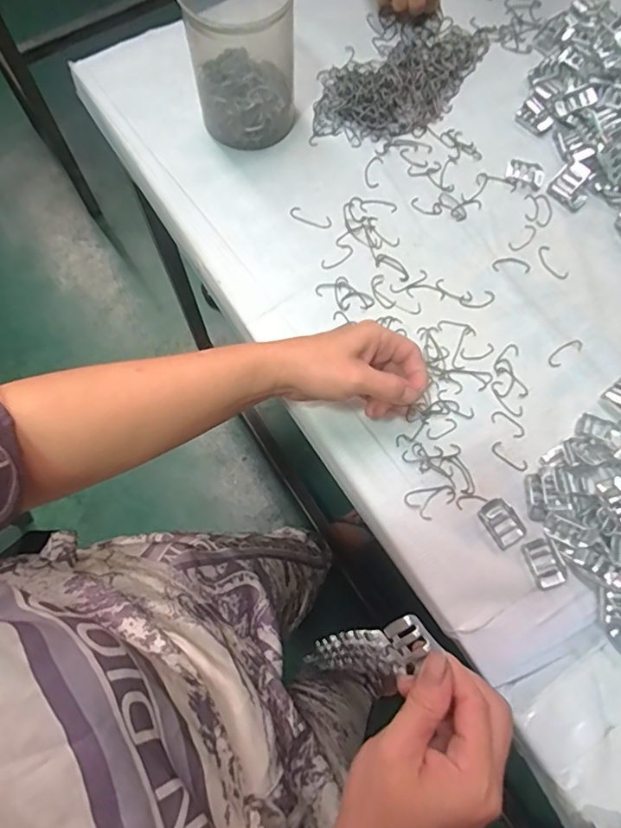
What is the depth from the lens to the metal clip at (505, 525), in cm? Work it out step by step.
Opposite edges: (488, 501), (516, 543)
Real size parallel to the image plane ≈ 4.2 cm
Apparent size = sqrt((516 - 488)^2 + (543 - 501)^2) = 50 px
Focal length ≈ 520 px
Depth = focal length * real size / apparent size = 520 * 4.2 / 50 = 43.7 cm
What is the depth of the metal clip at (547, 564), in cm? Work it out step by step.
Opposite edges: (534, 539), (556, 587)
Real size parallel to the image plane ≈ 4.3 cm
Apparent size = sqrt((556 - 534)^2 + (587 - 539)^2) = 53 px
Depth = focal length * real size / apparent size = 520 * 4.3 / 53 = 42.2 cm
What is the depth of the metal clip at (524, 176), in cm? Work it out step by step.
Opposite edges: (505, 169), (544, 179)
Real size parallel to the image plane ≈ 4.2 cm
Apparent size = sqrt((544 - 505)^2 + (179 - 169)^2) = 40 px
Depth = focal length * real size / apparent size = 520 * 4.2 / 40 = 54.6 cm
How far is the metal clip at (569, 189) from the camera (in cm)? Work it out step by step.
Opposite edges: (587, 166), (559, 202)
Real size parallel to the image plane ≈ 4.7 cm
Apparent size = sqrt((587 - 559)^2 + (202 - 166)^2) = 46 px
Depth = focal length * real size / apparent size = 520 * 4.7 / 46 = 53.1 cm
